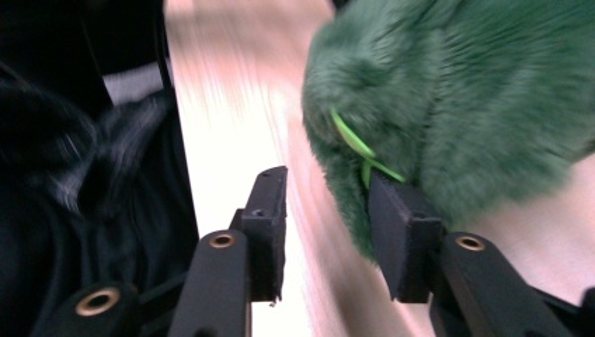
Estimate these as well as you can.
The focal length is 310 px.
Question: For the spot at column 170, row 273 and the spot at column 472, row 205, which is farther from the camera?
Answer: The spot at column 170, row 273

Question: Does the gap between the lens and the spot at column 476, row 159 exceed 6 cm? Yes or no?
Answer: Yes

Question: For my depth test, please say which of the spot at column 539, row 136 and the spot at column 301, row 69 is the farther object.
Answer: The spot at column 301, row 69

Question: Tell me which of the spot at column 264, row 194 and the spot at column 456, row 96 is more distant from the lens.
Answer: The spot at column 456, row 96

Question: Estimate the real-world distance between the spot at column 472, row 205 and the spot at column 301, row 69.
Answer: About 16.0 cm

